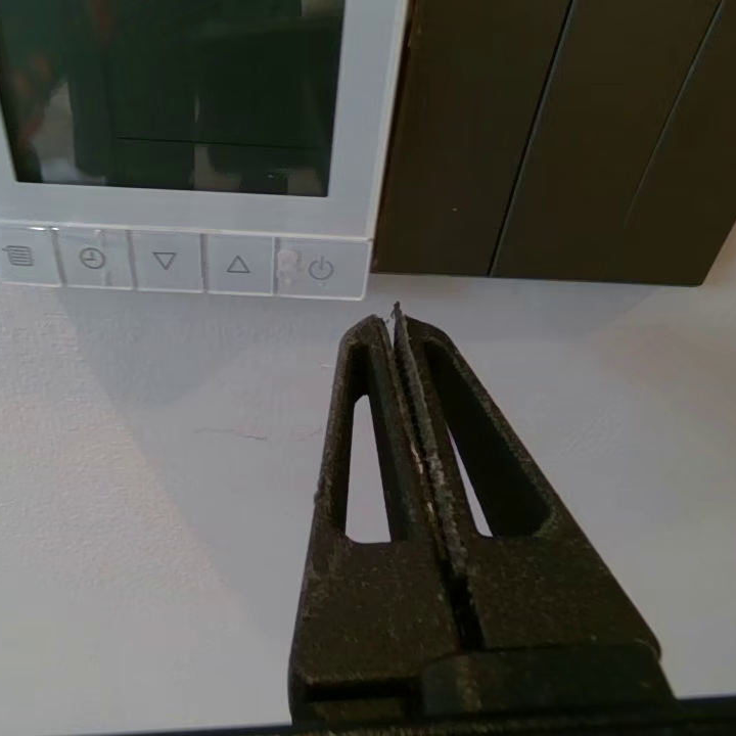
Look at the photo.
How much distance separates the camera from the dark grey switch plate at 561,143? Round it. Write numbers in words. -> Fourteen centimetres.
Could you estimate how far the buttons at 178,261 is from the camera? Round it. Write numbers in words. -> Fifteen centimetres.
Is the buttons at 178,261 small enough across to fit a 3 centimetres opening? Write 1 for yes and 0 for no. -> 1
